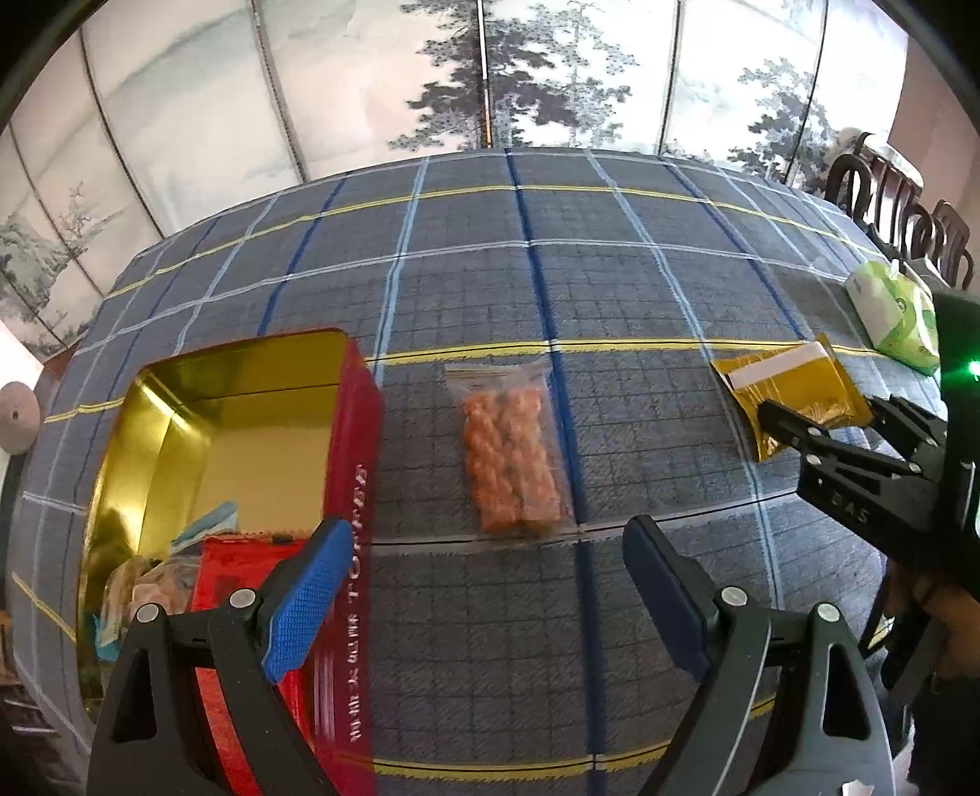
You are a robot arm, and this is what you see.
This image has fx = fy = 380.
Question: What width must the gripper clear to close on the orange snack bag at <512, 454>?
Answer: 39 mm.

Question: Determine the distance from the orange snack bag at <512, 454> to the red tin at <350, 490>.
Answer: 71 mm.

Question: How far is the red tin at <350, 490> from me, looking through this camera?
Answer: 143 mm.

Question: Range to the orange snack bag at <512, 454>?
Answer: 164 mm.

